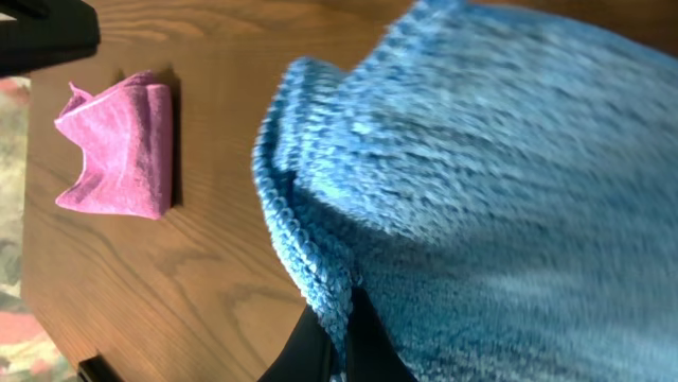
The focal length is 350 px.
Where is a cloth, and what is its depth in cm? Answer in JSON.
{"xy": [117, 123], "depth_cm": 31.6}
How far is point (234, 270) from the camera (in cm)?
27.3
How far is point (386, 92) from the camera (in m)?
0.206
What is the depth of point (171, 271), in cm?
32.9
